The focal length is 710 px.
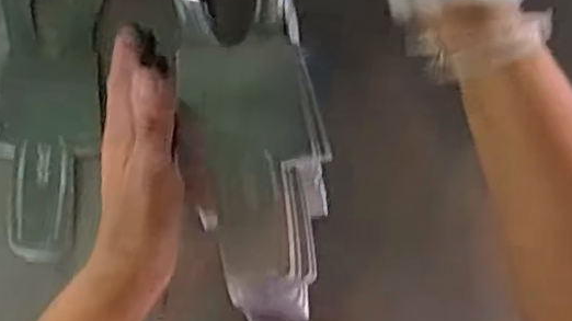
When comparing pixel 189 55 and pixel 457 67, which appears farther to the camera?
pixel 189 55

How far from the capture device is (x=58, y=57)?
1.558 ft

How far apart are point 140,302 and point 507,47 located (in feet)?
0.698

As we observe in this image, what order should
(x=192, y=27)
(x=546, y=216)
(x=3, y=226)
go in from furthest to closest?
(x=3, y=226), (x=192, y=27), (x=546, y=216)

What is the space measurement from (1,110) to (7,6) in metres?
0.071

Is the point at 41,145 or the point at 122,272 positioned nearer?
the point at 122,272

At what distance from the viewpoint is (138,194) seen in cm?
34.4

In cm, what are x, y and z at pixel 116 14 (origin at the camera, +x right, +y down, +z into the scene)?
(-11.5, -9.9, 47.9)

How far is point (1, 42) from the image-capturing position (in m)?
0.472

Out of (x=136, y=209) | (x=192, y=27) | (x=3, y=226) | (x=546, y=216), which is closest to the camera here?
(x=546, y=216)

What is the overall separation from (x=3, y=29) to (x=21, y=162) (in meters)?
0.092

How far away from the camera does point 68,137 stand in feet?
1.533

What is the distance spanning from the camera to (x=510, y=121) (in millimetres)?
318

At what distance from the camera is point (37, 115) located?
0.469m

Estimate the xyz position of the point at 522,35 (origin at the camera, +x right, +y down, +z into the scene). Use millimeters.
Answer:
(103, -55, 316)

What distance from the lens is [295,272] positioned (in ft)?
1.321

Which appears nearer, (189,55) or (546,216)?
(546,216)

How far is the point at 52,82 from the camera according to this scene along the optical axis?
47.3 centimetres

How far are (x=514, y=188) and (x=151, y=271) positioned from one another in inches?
7.01

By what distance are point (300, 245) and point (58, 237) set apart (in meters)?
0.168

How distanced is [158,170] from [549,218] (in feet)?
0.591

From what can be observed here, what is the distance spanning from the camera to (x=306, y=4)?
505 mm

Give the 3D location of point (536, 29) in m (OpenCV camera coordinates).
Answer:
(0.109, -0.057, 0.316)
